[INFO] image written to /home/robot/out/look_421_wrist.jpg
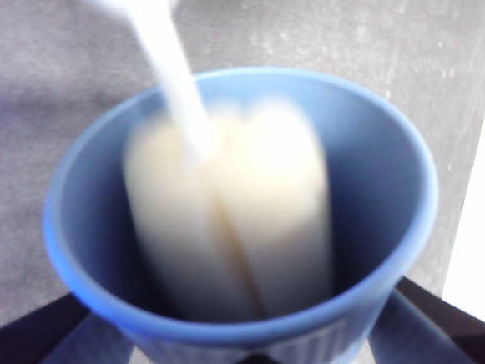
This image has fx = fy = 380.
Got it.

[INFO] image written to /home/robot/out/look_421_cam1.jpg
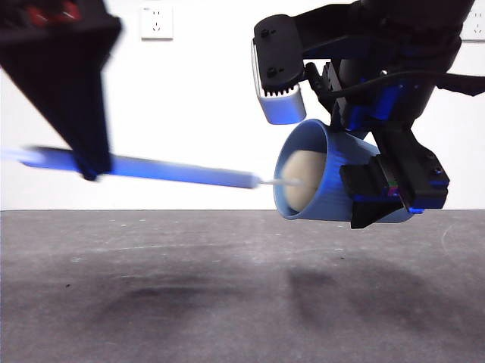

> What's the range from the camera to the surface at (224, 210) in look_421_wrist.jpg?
3.6 inches
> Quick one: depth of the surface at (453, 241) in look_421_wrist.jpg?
27.0 inches
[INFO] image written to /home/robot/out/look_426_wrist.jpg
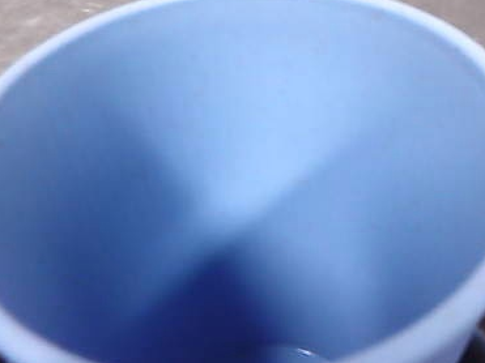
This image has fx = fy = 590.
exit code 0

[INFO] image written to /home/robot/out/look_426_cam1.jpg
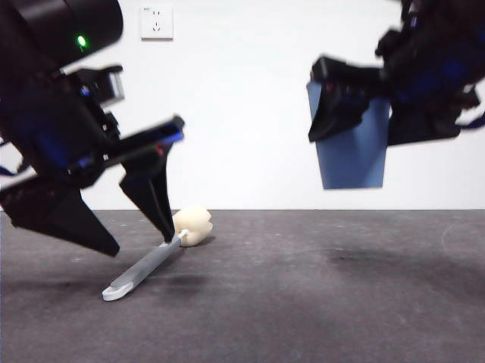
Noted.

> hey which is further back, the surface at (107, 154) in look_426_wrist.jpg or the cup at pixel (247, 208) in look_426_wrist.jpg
The cup at pixel (247, 208) in look_426_wrist.jpg
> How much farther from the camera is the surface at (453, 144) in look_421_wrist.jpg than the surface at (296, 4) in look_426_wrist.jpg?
16.8 inches
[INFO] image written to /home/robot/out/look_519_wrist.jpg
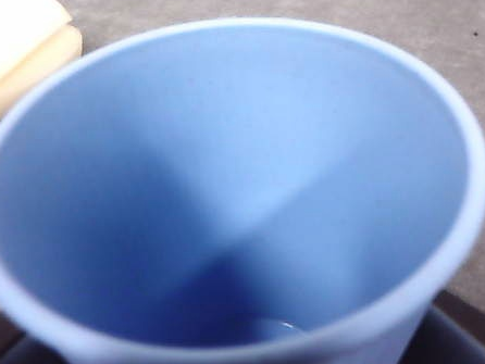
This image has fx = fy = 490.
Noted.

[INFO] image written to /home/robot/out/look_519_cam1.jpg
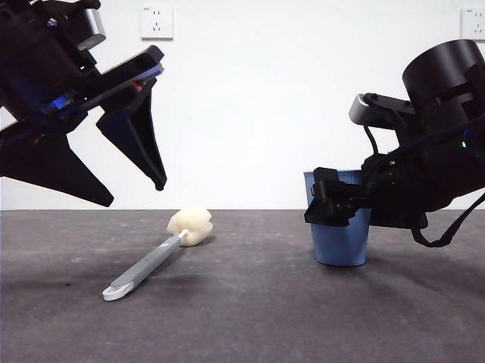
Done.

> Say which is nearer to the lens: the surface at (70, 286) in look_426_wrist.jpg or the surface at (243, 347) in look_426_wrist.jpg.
The surface at (70, 286) in look_426_wrist.jpg
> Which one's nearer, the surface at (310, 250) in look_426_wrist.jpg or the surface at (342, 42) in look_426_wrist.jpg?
The surface at (342, 42) in look_426_wrist.jpg
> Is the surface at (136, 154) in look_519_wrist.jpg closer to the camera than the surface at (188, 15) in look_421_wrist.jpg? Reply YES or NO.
YES
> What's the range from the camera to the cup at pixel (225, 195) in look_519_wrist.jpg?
5.2 inches
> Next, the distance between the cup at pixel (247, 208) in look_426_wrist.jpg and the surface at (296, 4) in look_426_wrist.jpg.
1.9 inches
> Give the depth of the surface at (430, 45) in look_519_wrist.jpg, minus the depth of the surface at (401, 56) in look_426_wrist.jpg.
7.4 inches
